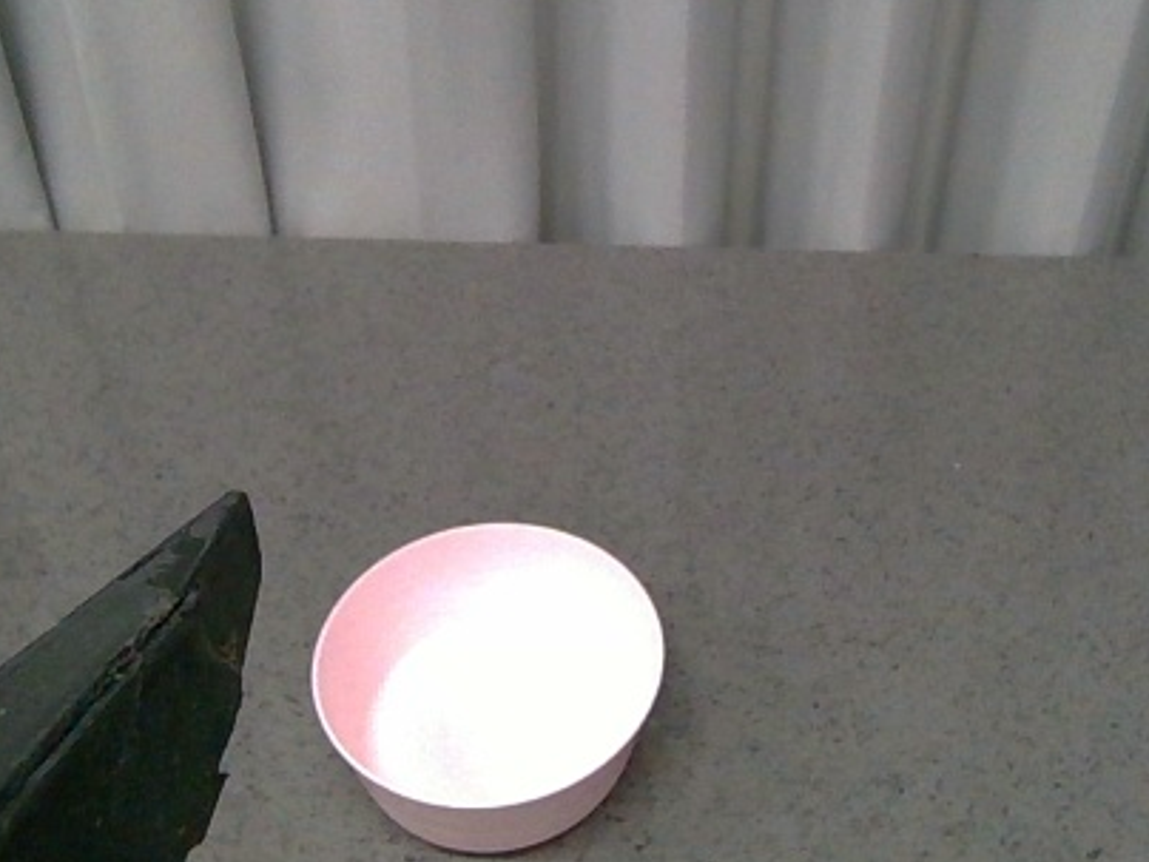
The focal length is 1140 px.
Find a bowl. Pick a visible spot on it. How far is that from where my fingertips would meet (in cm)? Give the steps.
Where the fingertips would meet: at (696, 521), depth ~ 10.0 cm
Bowl: at (487, 664), depth ~ 44.3 cm
Ahead = object depth - fingertip depth = 44.3 - 10.0 = 34.3 cm
Right of the fingertips ~ -5.5 cm
Down from the fingertips ~ 13.3 cm
Straight-line distance = sqrt(ahead**2 + right**2 + down**2) = sqrt(34.3**2 + (-5.5)**2 + 13.3**2) = 37.2 cm
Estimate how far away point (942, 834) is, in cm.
38.1
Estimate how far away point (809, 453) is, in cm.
55.2
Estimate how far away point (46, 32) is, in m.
0.671
